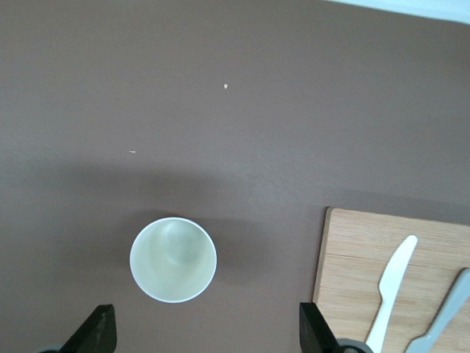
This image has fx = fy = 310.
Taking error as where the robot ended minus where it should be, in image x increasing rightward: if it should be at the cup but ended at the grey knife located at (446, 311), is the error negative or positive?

positive

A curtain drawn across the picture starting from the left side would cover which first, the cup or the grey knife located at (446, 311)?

the cup

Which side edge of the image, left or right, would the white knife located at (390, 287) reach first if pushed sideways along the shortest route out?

right

